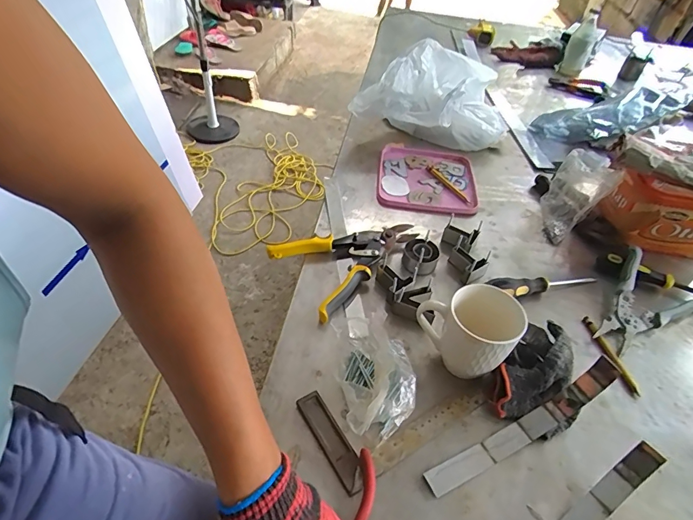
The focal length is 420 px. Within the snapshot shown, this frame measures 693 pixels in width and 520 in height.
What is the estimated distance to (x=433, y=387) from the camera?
517 mm

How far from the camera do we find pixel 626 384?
0.534 m

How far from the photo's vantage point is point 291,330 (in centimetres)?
56.1

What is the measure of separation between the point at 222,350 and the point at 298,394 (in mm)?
195

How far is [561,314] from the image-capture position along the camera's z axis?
619mm

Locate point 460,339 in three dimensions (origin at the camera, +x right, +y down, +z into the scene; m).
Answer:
(0.129, 0.091, 0.477)

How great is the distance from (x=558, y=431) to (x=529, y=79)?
108.9 centimetres

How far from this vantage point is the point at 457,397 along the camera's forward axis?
51.0 centimetres

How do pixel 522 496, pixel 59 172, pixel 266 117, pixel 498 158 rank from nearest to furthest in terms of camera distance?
pixel 59 172, pixel 522 496, pixel 498 158, pixel 266 117

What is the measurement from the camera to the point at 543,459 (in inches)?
18.40

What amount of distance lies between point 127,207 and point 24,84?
0.091 metres

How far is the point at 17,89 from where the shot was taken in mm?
225

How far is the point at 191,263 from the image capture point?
1.049ft

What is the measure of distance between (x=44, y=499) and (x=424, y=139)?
2.895 ft

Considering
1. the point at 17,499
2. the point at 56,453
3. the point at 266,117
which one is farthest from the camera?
the point at 266,117

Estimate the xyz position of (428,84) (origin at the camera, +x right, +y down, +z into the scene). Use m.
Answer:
(0.186, -0.395, 0.943)

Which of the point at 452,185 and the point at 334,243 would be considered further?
the point at 452,185

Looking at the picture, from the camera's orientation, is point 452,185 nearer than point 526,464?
No

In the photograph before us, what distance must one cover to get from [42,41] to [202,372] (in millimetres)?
231

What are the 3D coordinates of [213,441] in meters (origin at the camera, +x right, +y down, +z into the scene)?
(-0.098, 0.133, 0.308)

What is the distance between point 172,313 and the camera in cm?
31.0

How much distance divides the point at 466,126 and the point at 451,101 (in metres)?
0.105

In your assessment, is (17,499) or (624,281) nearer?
(17,499)
